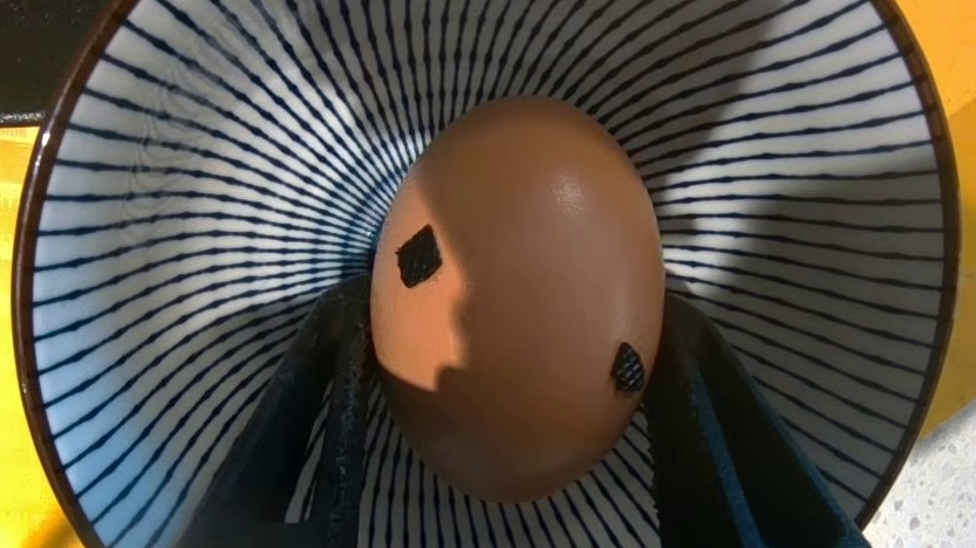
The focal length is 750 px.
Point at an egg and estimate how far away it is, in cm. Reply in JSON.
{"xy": [518, 298], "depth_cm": 8.8}
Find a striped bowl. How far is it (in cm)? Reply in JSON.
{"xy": [177, 275], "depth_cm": 10.6}
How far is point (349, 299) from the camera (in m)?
0.11
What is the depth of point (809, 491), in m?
0.08
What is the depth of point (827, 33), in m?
0.10
